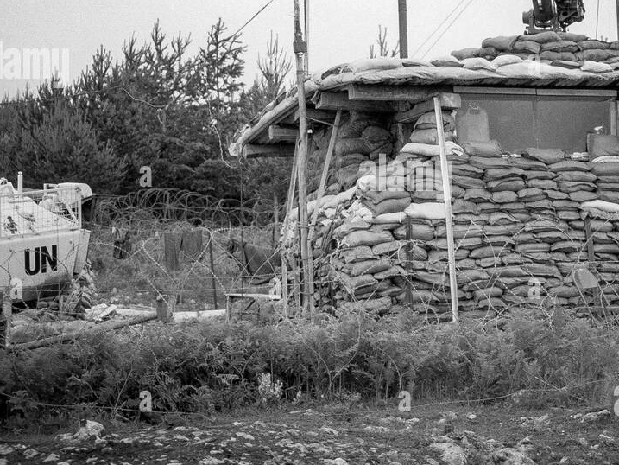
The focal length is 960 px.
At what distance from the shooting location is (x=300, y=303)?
32.8ft

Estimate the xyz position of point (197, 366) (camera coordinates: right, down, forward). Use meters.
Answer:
(-0.73, 0.87, 6.39)

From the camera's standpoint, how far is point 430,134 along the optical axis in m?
9.08

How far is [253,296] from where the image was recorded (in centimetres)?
992

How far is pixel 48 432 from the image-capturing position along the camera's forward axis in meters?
5.67

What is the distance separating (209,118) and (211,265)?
13226 mm

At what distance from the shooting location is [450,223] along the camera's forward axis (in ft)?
28.6

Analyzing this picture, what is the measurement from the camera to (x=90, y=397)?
20.1 ft

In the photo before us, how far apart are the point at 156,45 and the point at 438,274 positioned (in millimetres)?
16959

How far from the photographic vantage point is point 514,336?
689 cm

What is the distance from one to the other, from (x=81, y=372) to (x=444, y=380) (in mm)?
2405

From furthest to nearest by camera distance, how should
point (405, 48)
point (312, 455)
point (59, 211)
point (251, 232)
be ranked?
point (251, 232) > point (405, 48) > point (59, 211) > point (312, 455)

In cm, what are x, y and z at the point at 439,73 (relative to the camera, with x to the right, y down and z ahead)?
(121, -148, 880)

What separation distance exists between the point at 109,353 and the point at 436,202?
3.82m

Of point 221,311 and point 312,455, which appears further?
point 221,311

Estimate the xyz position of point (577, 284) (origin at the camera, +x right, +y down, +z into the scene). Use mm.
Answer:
(2548, 499, 8899)

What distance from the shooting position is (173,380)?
20.4 ft

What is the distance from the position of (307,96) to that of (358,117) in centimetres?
64

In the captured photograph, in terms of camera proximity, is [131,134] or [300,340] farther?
[131,134]

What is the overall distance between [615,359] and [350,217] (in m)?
3.30

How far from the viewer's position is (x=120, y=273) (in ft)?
47.9

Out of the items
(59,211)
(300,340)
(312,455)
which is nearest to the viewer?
(312,455)

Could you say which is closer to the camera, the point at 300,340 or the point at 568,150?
the point at 300,340
